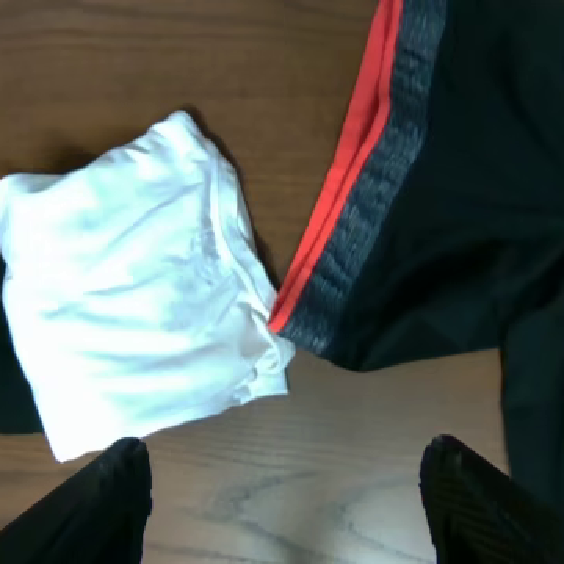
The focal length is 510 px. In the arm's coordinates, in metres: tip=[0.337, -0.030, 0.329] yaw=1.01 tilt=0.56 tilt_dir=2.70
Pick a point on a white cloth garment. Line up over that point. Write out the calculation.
White cloth garment: at (138, 295)
Spot straight below the gripper: (313, 360)
Error right in the picture ≈ -0.128 m
Error up in the picture ≈ 0.050 m
Picture right, in the arm's axes = (cos(yaw), sin(yaw)) = (cos(1.01), sin(1.01)) = (0.532, 0.847)
Picture up, in the arm's axes = (-sin(yaw), cos(yaw)) = (-0.847, 0.532)
Move = error right × picture right + error up × picture up = -0.128 × (0.532, 0.847) + 0.050 × (-0.847, 0.532) = (-0.110, -0.082) m
Goal = tip + move = (0.337, -0.030) + (-0.110, -0.082) = (0.227, -0.112) m
Distance to move = √((-0.110)² + (-0.082)²) = 0.137 m
Already lined up (within 0.02 m)? 0.137 ≥ 0.02, so no
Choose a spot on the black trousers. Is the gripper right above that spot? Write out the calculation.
Black trousers: at (556, 171)
Spot straight below the gripper: (313, 360)
Error right in the picture ≈ 0.202 m
Error up in the picture ≈ 0.159 m
Picture right, in the arm's axes = (cos(yaw), sin(yaw)) = (cos(1.01), sin(1.01)) = (0.532, 0.847)
Picture up, in the arm's axes = (-sin(yaw), cos(yaw)) = (-0.847, 0.532)
Move = error right × picture right + error up × picture up = 0.202 × (0.532, 0.847) + 0.159 × (-0.847, 0.532) = (-0.027, 0.256) m
Goal = tip + move = (0.337, -0.030) + (-0.027, 0.256) = (0.310, 0.226) m
Distance to move = √((-0.027)² + 0.256²) = 0.257 m
Lined up (within 0.02 m)? 0.257 ≥ 0.02, so no
